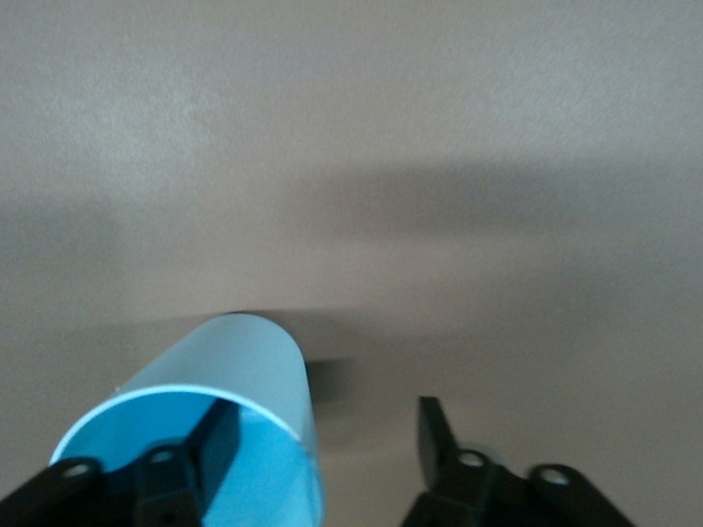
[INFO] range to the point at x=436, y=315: 8 inches
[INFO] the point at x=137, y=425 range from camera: 6 inches
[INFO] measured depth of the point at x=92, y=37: 6 inches
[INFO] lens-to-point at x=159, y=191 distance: 7 inches
